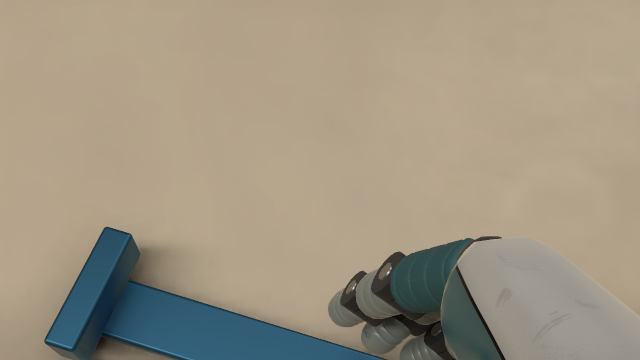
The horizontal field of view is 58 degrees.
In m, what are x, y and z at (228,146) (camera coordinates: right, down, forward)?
(-0.055, -0.020, 0.351)

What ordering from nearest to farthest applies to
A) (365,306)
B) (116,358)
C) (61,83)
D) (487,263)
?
(487,263)
(365,306)
(116,358)
(61,83)

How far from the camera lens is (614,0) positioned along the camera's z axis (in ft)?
1.458

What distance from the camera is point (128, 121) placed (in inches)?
13.97

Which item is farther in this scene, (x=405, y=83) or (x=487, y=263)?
(x=405, y=83)

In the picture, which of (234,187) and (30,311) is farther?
(234,187)

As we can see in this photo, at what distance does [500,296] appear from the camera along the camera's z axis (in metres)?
0.113

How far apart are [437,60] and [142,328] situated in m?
0.256

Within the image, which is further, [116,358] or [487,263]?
[116,358]

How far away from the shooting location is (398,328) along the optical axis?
213mm

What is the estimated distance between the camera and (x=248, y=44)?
1.291ft

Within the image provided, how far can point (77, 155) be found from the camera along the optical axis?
13.39 inches

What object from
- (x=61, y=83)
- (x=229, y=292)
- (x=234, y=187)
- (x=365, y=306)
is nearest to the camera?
(x=365, y=306)

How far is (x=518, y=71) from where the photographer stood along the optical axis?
0.400 meters

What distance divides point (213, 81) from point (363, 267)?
156mm

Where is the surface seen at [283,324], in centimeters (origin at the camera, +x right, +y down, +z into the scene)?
(-1.9, 7.4, 29.9)

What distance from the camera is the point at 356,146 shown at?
0.358 meters

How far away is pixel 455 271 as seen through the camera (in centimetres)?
13.4

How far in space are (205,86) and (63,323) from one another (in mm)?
173

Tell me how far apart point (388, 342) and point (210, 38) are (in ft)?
0.843

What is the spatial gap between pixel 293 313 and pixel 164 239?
0.082m

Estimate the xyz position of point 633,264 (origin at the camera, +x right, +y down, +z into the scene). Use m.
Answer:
(0.179, 0.048, 0.332)

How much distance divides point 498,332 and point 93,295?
21.1 cm
